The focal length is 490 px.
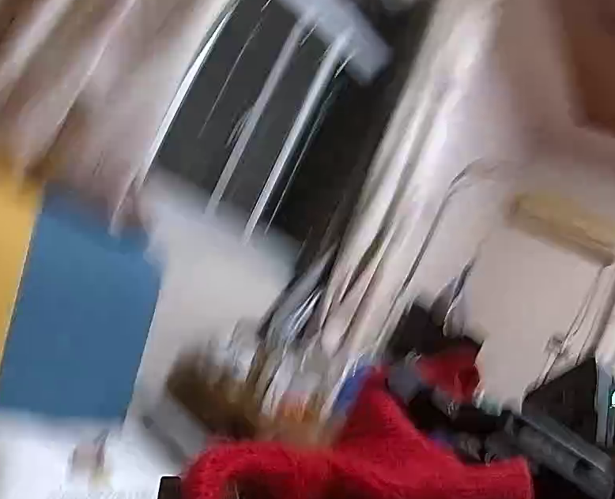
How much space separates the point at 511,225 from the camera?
11.555 feet

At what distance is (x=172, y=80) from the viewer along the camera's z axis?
1.084 m

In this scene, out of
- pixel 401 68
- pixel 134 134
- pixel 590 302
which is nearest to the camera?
pixel 134 134

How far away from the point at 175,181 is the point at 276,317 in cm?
72.4

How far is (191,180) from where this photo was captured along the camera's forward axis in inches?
63.91

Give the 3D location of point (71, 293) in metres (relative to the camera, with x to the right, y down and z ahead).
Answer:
(-0.537, 0.088, 1.017)

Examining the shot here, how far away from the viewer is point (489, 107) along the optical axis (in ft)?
8.956

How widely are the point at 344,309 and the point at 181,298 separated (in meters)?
0.711

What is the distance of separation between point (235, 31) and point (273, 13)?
19.1 cm

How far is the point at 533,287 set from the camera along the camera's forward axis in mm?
3317

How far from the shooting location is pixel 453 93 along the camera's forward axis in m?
2.031

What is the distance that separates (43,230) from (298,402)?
1.071m

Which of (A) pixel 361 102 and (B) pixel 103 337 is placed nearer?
(B) pixel 103 337

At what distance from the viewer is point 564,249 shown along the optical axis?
3.279 m

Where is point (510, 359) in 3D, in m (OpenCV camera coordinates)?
(1.489, 0.703, 3.230)

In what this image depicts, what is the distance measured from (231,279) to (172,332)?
301 mm

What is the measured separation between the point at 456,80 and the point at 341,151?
2.082 ft

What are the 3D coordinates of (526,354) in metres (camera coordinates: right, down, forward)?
(1.607, 0.655, 3.207)

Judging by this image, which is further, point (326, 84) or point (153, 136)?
point (326, 84)

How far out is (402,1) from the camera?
202.4 cm

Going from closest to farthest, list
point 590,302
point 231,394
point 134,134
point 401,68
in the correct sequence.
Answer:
point 134,134, point 231,394, point 401,68, point 590,302

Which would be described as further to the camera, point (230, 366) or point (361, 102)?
point (361, 102)

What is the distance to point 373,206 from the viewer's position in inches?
77.88
